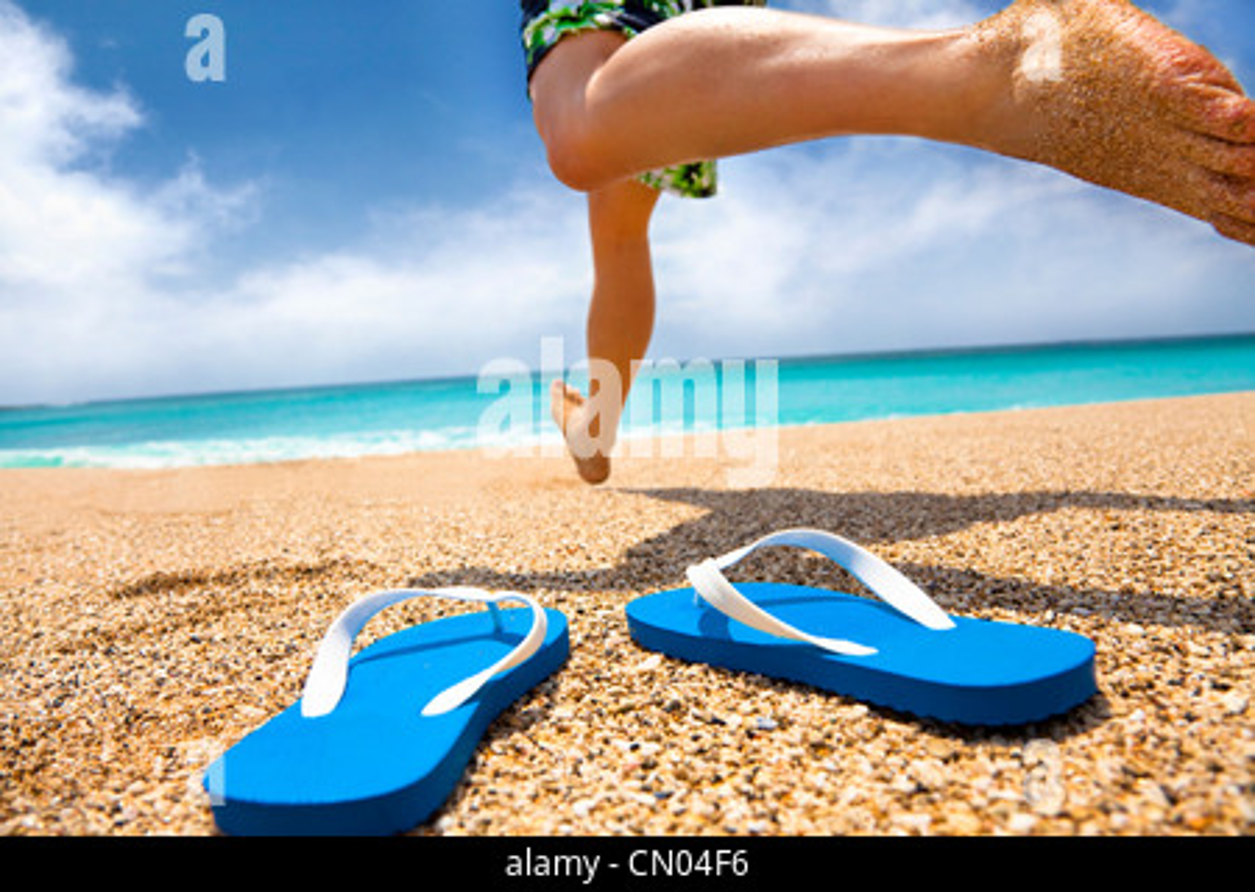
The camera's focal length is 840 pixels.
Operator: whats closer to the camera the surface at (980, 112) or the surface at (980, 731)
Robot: the surface at (980, 731)
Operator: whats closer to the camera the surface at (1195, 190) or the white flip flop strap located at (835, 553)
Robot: the surface at (1195, 190)
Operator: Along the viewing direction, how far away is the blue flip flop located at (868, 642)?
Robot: 443 mm.
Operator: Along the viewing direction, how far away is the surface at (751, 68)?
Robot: 476 mm, roughly.
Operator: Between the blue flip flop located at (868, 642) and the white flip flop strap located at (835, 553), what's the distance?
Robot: 74 mm or so.
